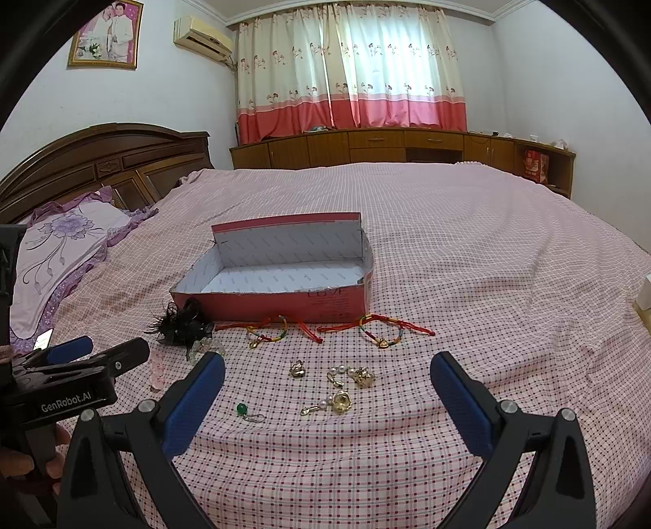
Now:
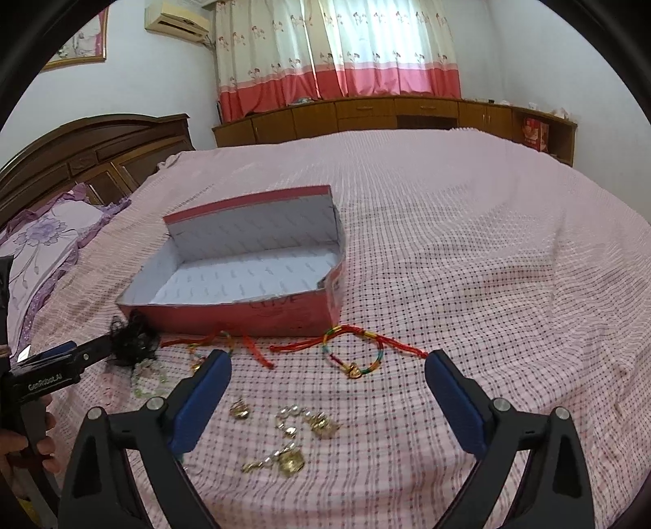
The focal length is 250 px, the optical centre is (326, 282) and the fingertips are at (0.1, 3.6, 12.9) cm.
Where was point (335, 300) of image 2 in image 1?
[367, 296]
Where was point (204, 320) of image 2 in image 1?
[261, 308]
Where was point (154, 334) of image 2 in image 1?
[207, 321]
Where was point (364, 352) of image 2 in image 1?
[389, 331]
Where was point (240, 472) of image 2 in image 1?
[300, 415]
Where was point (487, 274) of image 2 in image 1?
[477, 282]
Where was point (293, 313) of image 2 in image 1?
[338, 303]
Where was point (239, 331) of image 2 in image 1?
[291, 317]
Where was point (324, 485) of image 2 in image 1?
[369, 416]
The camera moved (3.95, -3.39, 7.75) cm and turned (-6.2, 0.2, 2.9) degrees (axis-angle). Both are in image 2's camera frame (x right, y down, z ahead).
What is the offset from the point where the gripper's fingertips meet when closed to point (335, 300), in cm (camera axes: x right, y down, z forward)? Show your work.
Same point in image 1: (367, 296)
Lens distortion: small
Without the rotation = (367, 296) rotated by (6.2, -0.2, -2.9) degrees = (366, 267)
Parallax in y = 267 − 300 = -33 px
Pixels from centre = 267 − 282 = -15 px
Depth = (focal length × move down − pixels from centre × move ahead) ÷ parallax = (250 × (-3.39) − (-15) × 7.75) ÷ (-33) = (-847.5 − (-116.25)) ÷ (-33) = -731.25 ÷ (-33) = 22.2 cm
Right of the camera = (x − centre x) × depth ÷ focal length = (335 − 326) × 22.2 ÷ 250 = 0.8 cm
Down from the camera = (y − centre y) × depth ÷ focal length = (300 − 282) × 22.2 ÷ 250 = 1.6 cm
From the fingertips = (right, down, depth) − fingertips = (0.8, 1.6, 22.2) − (0.1, 3.6, 12.9) = (0.7, -2.0, 9.3) cm
Between the fingers? no
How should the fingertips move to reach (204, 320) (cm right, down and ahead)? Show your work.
Same point in image 1: (261, 308)
Lens distortion: too large to triangulate
Depth ≈ 21.2 cm
Right of the camera ≈ -11.5 cm
Down from the camera ≈ 3.6 cm
From the fingertips = (right, down, depth) − fingertips = (-11.5, 3.6, 21.2) − (0.1, 3.6, 12.9) = (-11.6, 0.0, 8.3) cm
Between the fingers? no
